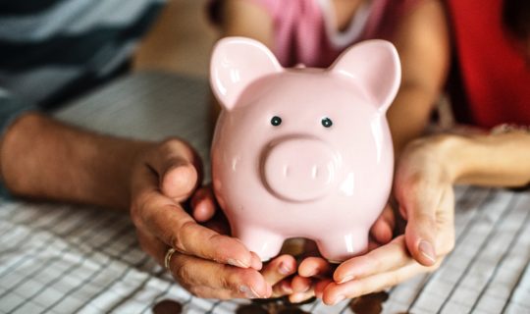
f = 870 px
What's the depth to the pink piggy bank? Reply in plain English.
Answer: Somewhere near 50.8 cm.
In terms of distance to the camera, which is greater: point [80, 207] or point [352, 214]? Reply in plain English.
Answer: Point [80, 207] sits farther back.
Point [352, 214] from the pink piggy bank seen at [302, 145], distance? Reply in plain English.
Answer: About 5.7 cm.
How far off is point [38, 248] from whoever took this picture? Reply in plain English.
Answer: Roughly 67.4 cm.
How much distance separates the camera from point [359, 268]? Reply in plain English.
Answer: 52.5 cm.
Distance between point [80, 207] and point [38, 248] please
Reply in plain English.
Answer: Just about 7.0 cm.
